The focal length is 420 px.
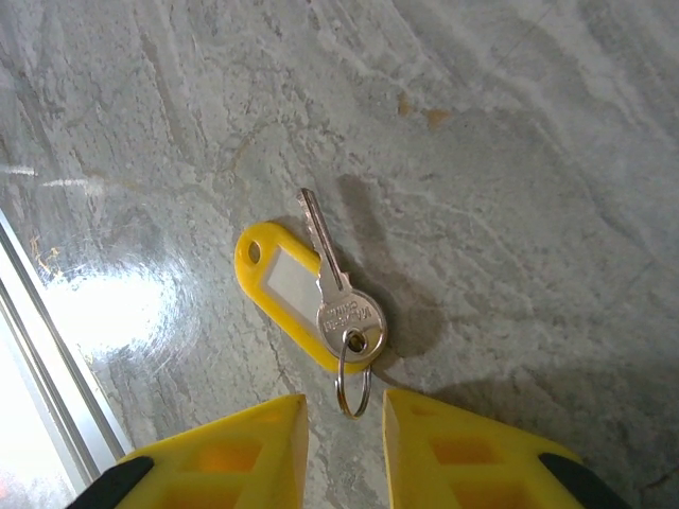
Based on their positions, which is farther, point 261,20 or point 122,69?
point 122,69

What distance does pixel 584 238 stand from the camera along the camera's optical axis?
70 millimetres

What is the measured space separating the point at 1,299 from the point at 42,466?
9.6 centimetres

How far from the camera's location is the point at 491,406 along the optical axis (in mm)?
83

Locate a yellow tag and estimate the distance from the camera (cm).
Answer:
(278,290), 10.9 cm

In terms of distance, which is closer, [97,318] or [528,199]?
[528,199]

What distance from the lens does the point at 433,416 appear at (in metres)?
0.078

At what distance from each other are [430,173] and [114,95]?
121 millimetres

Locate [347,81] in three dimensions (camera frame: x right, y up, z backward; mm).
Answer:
(1, 39, -92)

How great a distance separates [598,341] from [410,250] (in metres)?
0.038

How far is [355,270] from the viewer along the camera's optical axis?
9.7cm

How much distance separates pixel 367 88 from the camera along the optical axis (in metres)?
0.089

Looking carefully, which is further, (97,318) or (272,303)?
(97,318)

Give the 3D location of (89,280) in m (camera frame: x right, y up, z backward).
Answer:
(-0.104, -0.011, -0.170)

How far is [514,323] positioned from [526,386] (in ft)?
0.040

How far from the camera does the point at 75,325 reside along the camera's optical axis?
182 millimetres

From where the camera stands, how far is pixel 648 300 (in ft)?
0.217

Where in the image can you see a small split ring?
[341,382]

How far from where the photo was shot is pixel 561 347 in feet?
0.243
